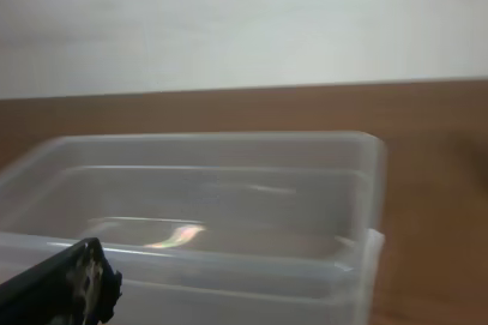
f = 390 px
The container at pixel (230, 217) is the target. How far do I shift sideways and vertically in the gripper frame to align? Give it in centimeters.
Left: 6.0 cm, down: 16.7 cm

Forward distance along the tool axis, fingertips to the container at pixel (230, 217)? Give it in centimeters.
22.0 cm

